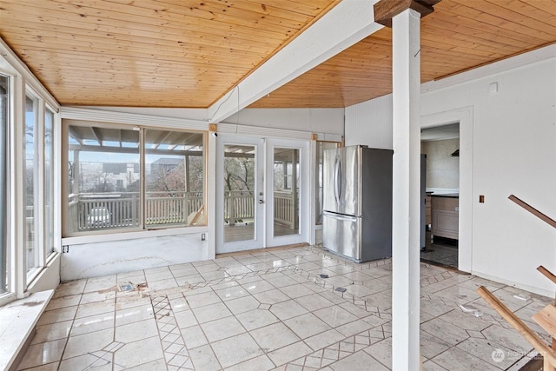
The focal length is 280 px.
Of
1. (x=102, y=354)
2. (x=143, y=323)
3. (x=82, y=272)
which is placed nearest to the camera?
(x=102, y=354)

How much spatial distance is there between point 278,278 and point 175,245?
1.74 meters

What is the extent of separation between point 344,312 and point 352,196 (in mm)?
2122

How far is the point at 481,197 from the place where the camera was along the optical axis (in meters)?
3.57

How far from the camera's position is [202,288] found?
11.0ft

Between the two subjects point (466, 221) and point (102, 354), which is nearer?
point (102, 354)

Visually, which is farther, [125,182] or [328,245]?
[328,245]

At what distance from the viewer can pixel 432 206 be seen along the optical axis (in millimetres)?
5359

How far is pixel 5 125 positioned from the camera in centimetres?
238

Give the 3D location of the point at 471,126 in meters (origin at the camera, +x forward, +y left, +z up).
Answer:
(3.64, -2.52, 0.77)

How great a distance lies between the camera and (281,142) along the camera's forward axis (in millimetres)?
5227

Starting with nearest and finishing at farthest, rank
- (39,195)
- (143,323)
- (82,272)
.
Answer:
(143,323) < (39,195) < (82,272)

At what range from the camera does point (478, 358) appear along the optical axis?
202 cm

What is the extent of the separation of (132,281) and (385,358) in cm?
305

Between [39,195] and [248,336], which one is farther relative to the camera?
[39,195]

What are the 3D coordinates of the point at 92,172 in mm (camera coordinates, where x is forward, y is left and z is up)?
(3818, 2534, 178)

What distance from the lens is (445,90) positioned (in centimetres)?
390

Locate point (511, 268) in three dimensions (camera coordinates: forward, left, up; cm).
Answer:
(330, -275, -97)

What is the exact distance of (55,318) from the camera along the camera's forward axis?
2635 millimetres

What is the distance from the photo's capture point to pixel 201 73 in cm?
297

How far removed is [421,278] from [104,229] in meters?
4.31

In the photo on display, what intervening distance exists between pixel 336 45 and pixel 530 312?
307 centimetres

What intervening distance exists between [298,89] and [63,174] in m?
3.34
